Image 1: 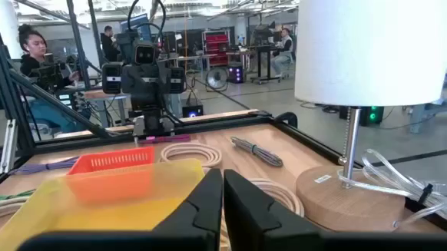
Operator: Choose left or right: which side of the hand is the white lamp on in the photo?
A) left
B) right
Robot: B) right
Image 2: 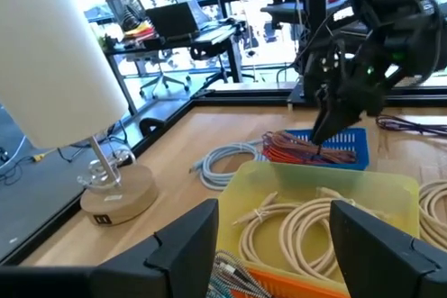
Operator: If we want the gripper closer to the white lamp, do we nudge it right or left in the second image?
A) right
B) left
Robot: B) left
